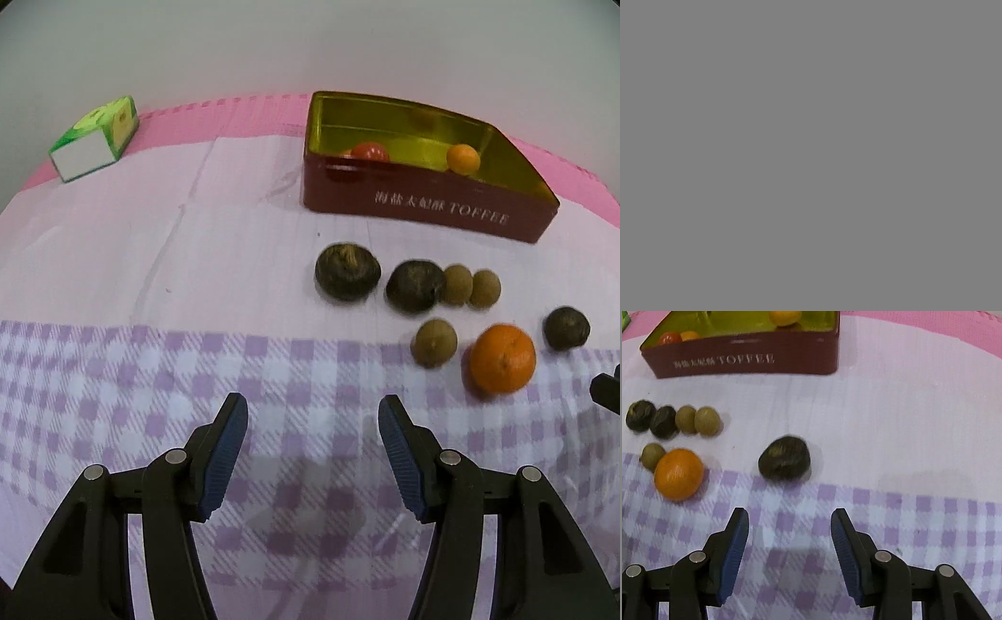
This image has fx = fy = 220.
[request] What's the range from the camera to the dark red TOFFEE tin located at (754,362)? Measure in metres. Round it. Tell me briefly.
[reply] Around 0.20 meters.
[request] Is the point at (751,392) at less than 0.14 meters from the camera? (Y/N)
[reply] N
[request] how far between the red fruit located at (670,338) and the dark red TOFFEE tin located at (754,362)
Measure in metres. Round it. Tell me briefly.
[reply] Around 0.11 meters, point to point.
